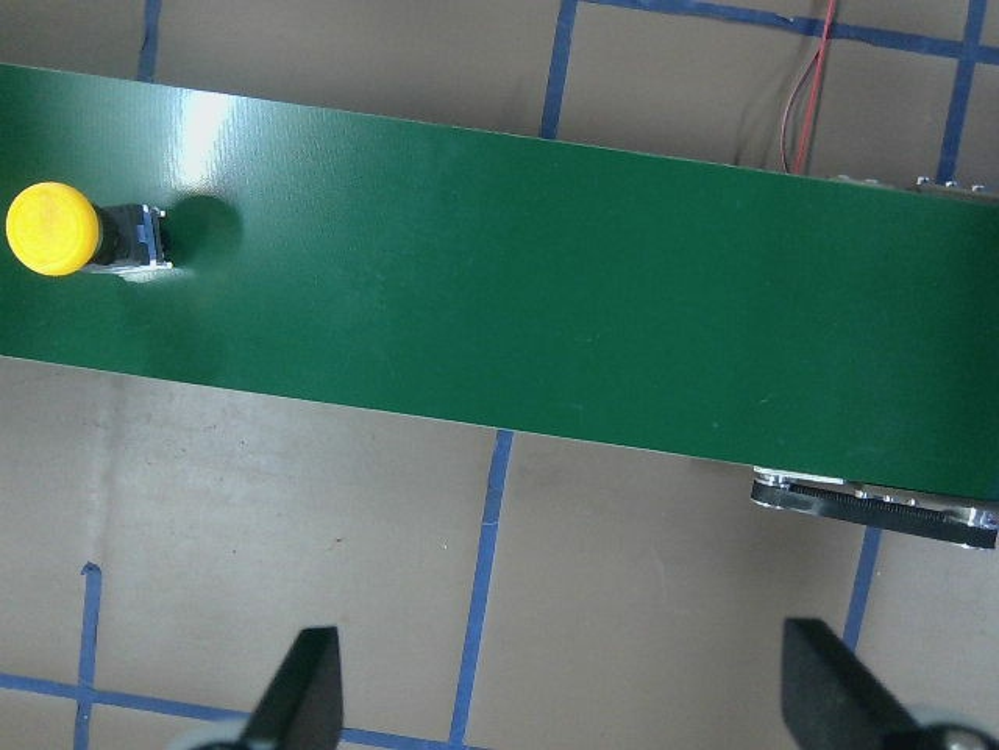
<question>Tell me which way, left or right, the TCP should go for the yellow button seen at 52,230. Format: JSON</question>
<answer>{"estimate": "left"}</answer>
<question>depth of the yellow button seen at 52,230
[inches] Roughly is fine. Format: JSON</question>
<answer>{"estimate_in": 12}</answer>
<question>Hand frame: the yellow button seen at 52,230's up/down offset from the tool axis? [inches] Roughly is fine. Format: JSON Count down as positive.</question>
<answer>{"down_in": -4}</answer>
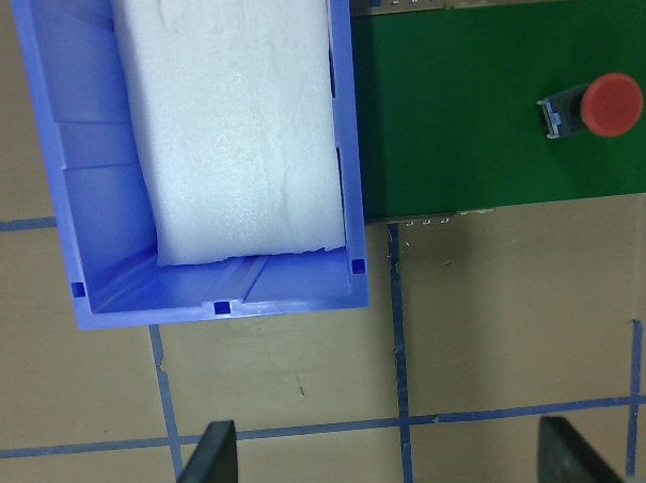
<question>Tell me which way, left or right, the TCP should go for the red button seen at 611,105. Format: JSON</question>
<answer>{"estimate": "right"}</answer>
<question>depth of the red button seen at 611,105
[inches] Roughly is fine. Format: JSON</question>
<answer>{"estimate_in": 13}</answer>
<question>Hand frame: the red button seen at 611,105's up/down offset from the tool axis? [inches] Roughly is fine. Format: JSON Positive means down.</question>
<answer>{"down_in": -5}</answer>
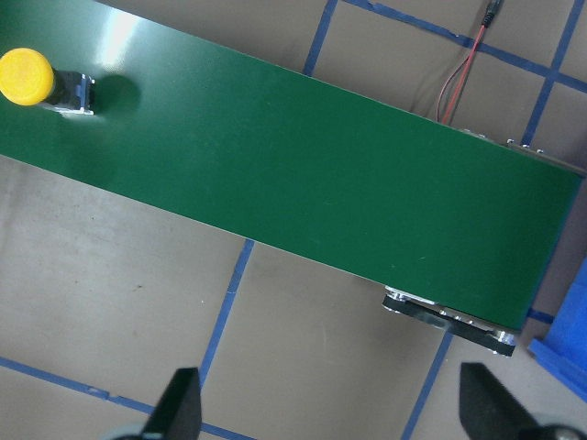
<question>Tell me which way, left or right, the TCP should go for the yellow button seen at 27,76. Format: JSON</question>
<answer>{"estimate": "left"}</answer>
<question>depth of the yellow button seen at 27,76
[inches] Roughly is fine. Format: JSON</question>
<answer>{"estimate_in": 12}</answer>
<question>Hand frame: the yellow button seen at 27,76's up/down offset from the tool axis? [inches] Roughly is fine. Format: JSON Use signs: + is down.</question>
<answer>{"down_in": -6}</answer>
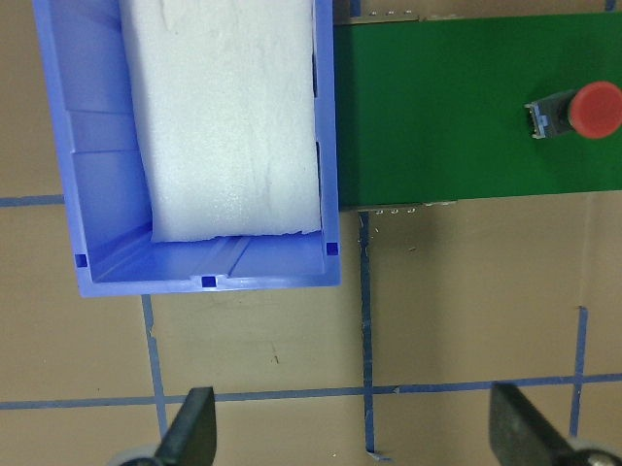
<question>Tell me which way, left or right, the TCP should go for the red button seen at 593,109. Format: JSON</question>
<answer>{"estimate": "right"}</answer>
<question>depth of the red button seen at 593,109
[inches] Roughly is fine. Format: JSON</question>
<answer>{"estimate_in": 13}</answer>
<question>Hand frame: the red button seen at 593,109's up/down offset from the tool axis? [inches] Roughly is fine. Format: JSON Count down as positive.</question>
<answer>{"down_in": -5}</answer>
